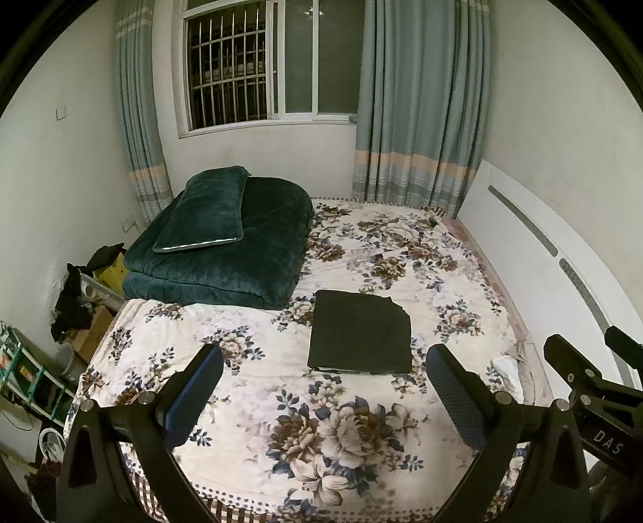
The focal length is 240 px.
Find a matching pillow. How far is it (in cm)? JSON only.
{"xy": [205, 215], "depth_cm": 96.0}
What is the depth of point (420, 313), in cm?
88.9
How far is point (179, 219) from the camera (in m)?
0.951
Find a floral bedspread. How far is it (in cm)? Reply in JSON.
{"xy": [362, 435], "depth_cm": 56.5}
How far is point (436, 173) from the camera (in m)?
1.541
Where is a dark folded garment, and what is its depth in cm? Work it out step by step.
Position in the image: (361, 332)
Opposite edges: (311, 329), (411, 339)
Span in pixels = √((411 − 311)² + (339 − 329)²) = 100 px
Real span ≈ 31.6 cm
Distance = focal length × real span ÷ span in pixels = 240 × 31.6 ÷ 100 = 75.8 cm
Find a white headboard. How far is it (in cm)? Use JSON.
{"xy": [535, 258], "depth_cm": 85.8}
